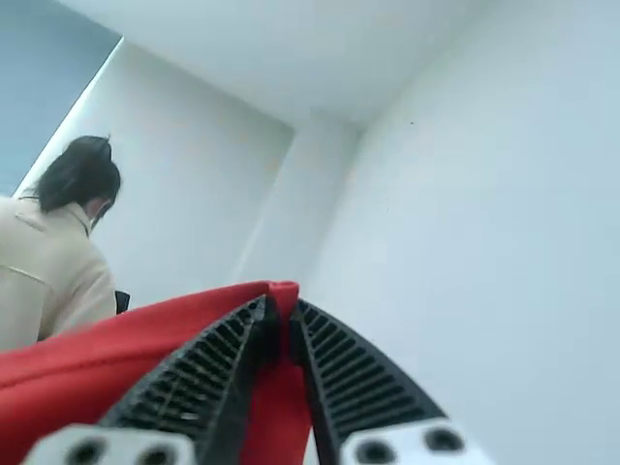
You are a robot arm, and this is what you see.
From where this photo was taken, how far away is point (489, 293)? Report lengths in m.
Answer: Roughly 0.604 m from the viewpoint.
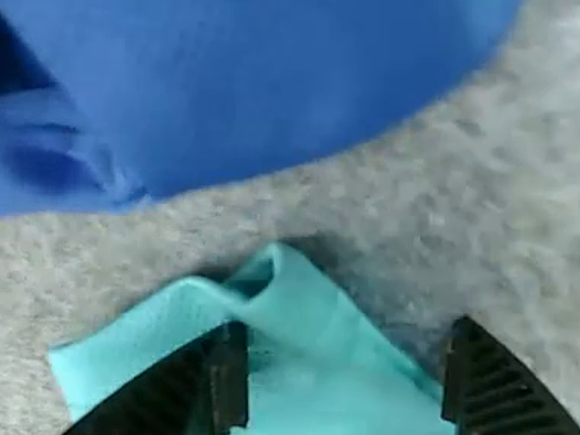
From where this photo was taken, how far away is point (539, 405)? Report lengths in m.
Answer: Roughly 0.101 m from the viewpoint.
